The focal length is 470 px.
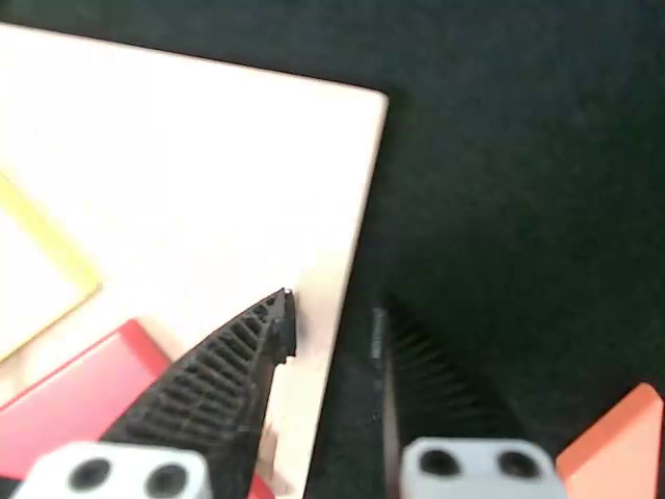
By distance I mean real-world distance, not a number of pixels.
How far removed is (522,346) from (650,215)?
4.7cm

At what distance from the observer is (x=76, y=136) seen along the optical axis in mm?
117

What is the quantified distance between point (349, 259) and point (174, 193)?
0.048 meters

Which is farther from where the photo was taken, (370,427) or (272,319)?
(370,427)

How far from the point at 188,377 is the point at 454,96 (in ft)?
0.280

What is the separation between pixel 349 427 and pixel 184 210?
3.16 inches

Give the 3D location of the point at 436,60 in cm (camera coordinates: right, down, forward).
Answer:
(2.5, -4.1, 10.8)

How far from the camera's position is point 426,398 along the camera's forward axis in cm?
9.0

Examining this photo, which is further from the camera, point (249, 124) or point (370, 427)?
point (370, 427)

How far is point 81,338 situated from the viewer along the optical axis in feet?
0.442

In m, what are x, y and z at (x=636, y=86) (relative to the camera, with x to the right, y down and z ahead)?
(0.072, -0.036, 0.109)

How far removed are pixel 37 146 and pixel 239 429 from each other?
0.087m

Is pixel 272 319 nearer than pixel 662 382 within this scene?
Yes

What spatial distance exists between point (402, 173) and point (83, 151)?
80mm

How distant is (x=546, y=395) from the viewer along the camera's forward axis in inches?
5.41

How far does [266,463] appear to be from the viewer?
5.82 inches

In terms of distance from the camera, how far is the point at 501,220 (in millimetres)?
120

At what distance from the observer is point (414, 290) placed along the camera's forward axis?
0.416 ft

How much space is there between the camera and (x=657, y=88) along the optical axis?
10.9 cm

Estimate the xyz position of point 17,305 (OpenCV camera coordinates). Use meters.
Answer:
(-0.085, 0.017, 0.130)

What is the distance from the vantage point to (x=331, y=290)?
127 mm
